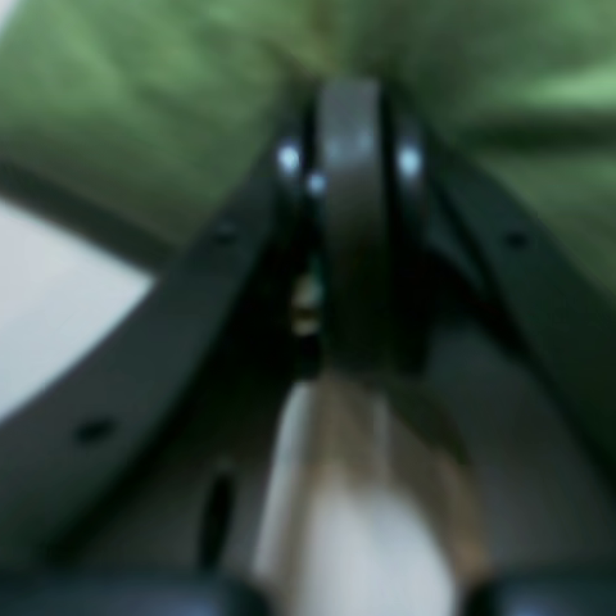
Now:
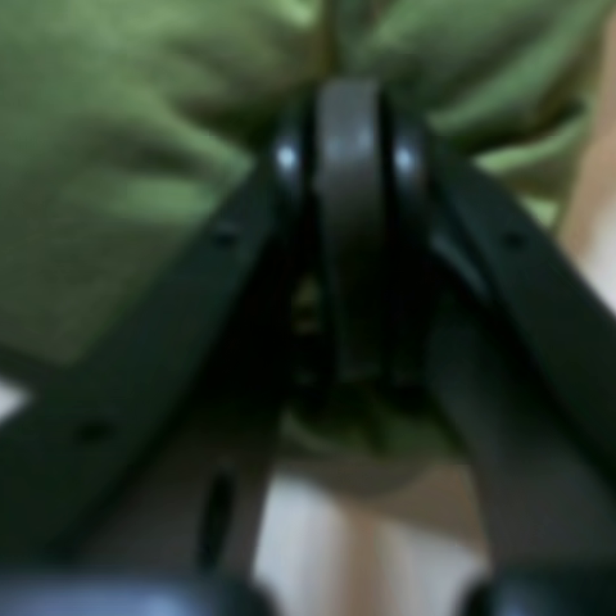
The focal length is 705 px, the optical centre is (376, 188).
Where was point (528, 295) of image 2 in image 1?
on the gripper
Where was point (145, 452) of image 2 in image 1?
on the gripper
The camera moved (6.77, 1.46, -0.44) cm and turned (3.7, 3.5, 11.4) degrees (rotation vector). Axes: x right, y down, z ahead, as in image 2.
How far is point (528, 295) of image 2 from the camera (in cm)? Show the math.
Same point in image 1: it moves with the camera, so can't triangulate
Estimated depth ≈ 7.3 cm
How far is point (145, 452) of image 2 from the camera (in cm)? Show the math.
Same point in image 1: it moves with the camera, so can't triangulate
Estimated depth ≈ 5.5 cm
